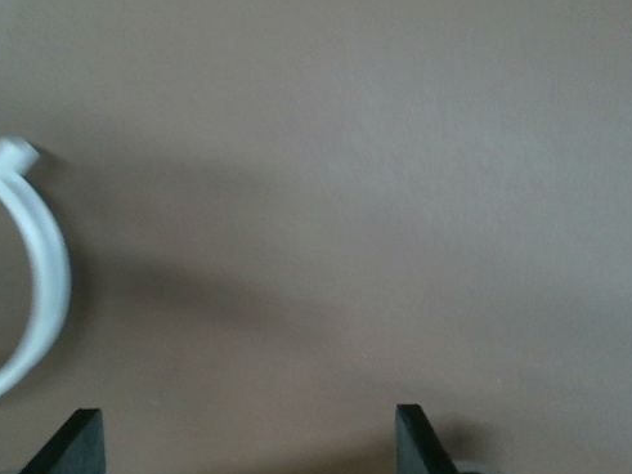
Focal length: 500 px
<question>So is pixel [393, 116] further from the camera than 550 mm, would you say? True or false?</question>
<answer>false</answer>
<question>Does pixel [67, 34] appear closer to the camera than pixel [493, 357] in this picture? True or false?</question>
<answer>true</answer>
<question>Is the camera more than 100 mm away from pixel [521, 0]? True or false?</question>
<answer>true</answer>
